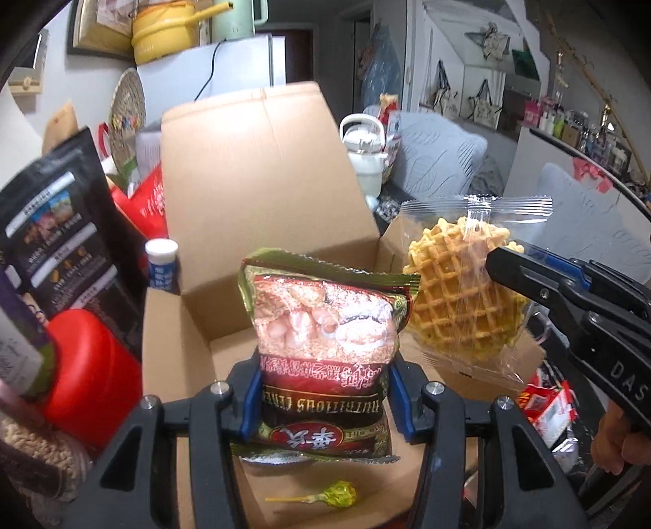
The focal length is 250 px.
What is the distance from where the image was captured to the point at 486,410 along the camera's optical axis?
62 mm

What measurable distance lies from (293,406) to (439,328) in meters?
0.116

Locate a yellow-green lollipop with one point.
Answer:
[338, 495]

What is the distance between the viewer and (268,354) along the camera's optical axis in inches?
3.26

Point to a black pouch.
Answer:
(57, 236)

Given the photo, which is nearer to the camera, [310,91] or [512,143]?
[310,91]

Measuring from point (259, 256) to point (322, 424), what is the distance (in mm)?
70

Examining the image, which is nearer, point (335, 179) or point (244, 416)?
point (244, 416)

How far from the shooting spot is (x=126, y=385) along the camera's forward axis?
0.420ft

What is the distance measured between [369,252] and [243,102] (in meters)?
0.262

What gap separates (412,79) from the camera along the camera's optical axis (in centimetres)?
130.6

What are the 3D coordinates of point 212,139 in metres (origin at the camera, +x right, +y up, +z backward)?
(-0.134, 0.162, -0.244)

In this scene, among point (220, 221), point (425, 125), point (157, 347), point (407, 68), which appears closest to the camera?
point (157, 347)

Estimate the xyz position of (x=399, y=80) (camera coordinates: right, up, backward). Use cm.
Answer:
(56.6, 146.5, -139.4)

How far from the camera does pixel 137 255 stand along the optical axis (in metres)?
0.201

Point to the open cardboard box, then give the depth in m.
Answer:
(261, 195), 0.253 m

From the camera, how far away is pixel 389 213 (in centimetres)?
50.3

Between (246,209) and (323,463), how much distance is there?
0.865 feet

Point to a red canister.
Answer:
(90,366)

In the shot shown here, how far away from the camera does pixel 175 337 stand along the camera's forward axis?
0.178 meters

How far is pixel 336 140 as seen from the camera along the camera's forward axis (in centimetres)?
28.7

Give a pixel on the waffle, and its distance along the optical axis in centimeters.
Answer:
(460, 293), 13.7 centimeters
